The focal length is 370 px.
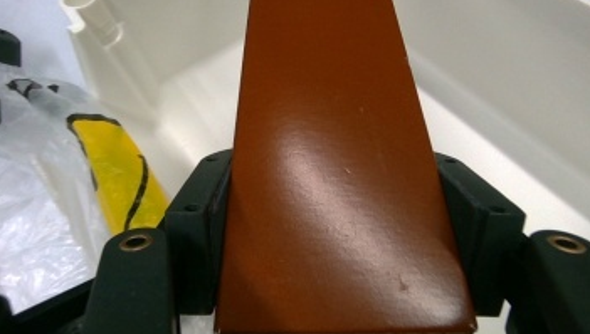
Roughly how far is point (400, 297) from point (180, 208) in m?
0.049

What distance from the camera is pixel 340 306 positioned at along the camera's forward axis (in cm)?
7.5

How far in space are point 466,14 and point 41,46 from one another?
0.305 m

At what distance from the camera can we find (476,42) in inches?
8.42

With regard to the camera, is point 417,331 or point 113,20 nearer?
point 417,331

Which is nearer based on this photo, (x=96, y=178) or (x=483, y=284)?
(x=483, y=284)

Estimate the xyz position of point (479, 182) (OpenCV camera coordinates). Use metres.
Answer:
(0.044, 0.004, 0.086)

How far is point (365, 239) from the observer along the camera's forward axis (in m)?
0.083

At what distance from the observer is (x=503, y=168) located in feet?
0.688

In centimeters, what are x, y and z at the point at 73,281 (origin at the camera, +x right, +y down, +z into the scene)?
(-11.5, 5.9, 18.8)

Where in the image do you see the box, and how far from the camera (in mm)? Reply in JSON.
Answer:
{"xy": [335, 146], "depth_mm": 97}

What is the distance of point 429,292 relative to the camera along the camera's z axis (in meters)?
0.076

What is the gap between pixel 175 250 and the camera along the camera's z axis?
0.075 metres

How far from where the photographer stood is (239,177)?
9.2 centimetres

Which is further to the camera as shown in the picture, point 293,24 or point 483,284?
point 293,24

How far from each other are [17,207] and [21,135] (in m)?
0.044

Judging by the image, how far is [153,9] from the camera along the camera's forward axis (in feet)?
0.685

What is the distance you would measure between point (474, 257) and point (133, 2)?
0.681 feet
